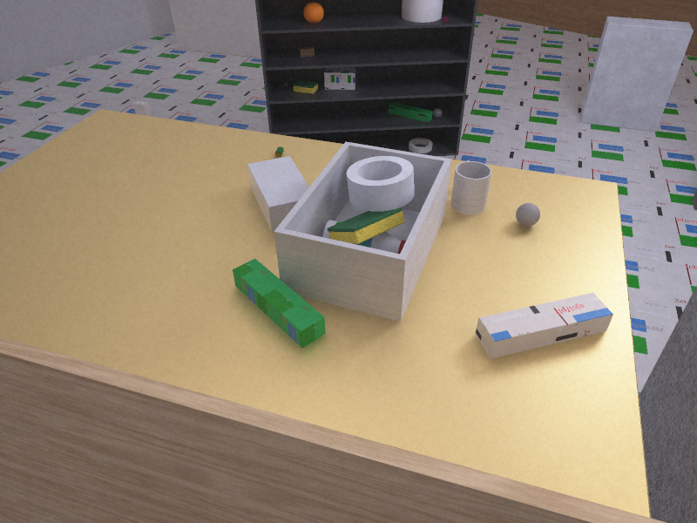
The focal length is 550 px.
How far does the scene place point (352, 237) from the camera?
86.9 centimetres

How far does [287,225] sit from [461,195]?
37.1cm

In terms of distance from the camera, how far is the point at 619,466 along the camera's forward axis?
0.645 m

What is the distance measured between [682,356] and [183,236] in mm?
1103

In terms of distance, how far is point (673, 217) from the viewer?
2.181m

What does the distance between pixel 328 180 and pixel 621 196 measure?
1795mm

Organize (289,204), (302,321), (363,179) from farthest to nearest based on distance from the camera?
(289,204), (363,179), (302,321)

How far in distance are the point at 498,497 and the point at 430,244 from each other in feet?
1.686

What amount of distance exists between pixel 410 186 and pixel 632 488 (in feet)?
1.751

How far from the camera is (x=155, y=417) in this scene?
0.619m

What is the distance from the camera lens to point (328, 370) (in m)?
0.759

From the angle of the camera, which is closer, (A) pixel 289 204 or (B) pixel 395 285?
(B) pixel 395 285

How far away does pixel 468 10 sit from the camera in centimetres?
225.9

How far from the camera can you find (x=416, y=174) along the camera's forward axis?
100.4 cm

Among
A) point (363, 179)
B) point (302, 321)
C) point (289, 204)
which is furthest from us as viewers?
point (289, 204)

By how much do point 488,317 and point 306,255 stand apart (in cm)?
27.9

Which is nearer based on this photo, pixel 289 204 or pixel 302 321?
pixel 302 321

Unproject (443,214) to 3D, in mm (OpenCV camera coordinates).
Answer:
(179, -88, 1033)

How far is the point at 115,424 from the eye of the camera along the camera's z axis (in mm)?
662

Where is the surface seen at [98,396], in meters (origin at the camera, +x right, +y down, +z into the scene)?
(-0.286, 0.154, 0.630)

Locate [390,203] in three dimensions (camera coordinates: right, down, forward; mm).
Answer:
(70, -96, 912)

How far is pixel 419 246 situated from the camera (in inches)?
33.19

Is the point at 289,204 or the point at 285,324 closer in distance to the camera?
the point at 285,324
